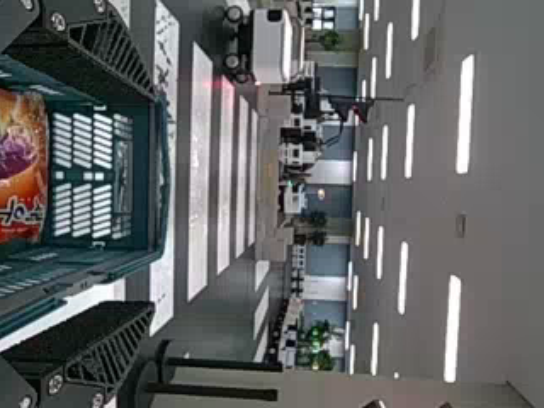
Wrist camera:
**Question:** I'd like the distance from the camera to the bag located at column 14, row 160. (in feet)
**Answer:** approx. 1.2 ft

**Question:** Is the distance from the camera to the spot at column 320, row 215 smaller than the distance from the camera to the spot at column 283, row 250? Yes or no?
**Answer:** no

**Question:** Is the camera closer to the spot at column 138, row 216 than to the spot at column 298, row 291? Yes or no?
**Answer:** yes

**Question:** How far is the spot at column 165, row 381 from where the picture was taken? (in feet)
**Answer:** approx. 9.1 ft

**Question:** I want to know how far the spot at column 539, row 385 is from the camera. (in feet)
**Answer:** approx. 8.0 ft

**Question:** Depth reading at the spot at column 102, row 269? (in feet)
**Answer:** approx. 1.2 ft

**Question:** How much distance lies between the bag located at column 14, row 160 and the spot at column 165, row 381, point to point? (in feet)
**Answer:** approx. 9.2 ft

